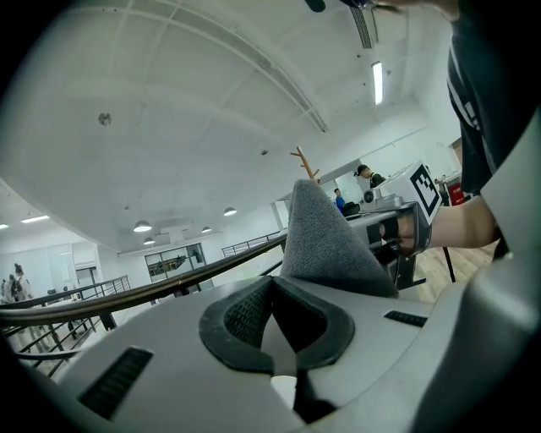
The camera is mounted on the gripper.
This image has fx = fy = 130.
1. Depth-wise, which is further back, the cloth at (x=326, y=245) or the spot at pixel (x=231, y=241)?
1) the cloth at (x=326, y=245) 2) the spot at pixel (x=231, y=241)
2
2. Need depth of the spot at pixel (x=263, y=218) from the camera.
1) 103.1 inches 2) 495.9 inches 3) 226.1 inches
3
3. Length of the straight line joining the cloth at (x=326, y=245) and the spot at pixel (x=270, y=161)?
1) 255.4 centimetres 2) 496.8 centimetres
2
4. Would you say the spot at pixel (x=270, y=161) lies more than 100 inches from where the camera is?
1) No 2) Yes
2
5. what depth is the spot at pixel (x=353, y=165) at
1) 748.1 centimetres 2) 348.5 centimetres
2
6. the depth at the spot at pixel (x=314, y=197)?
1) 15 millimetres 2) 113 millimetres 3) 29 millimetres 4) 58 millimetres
2
